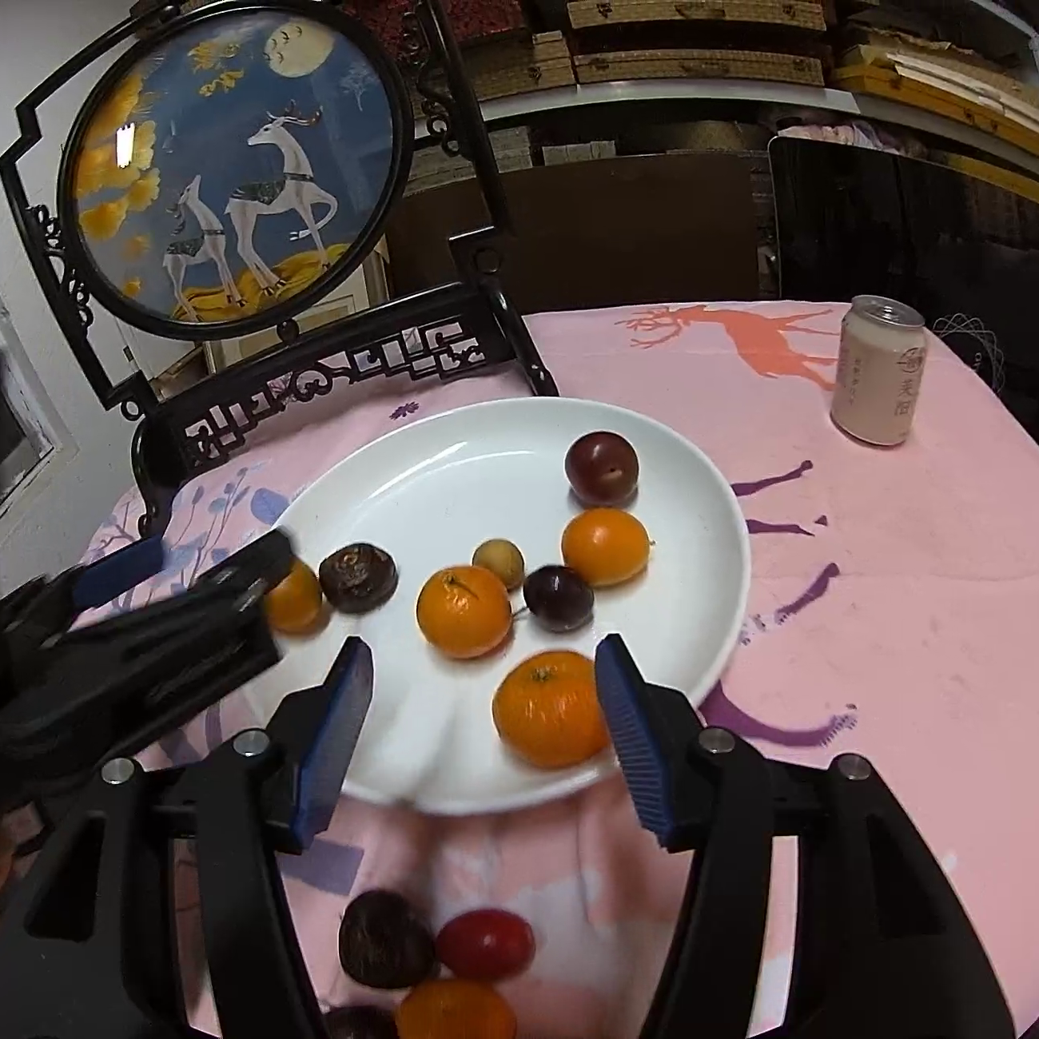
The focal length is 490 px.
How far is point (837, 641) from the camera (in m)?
0.176
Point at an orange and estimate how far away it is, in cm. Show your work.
Location: (464, 607)
Opposite edges: (416, 612), (511, 612)
Size in the image = 511 - 416 = 95 px
Physical size ≈ 4.0 cm
Depth = focal length × physical size / size in the image = 490 × 4.0 / 95 = 20.6 cm
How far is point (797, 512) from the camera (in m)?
0.233
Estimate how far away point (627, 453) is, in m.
0.247
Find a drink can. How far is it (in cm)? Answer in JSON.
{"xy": [882, 333], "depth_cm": 20.9}
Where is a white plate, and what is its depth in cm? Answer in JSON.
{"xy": [451, 481], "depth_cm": 31.1}
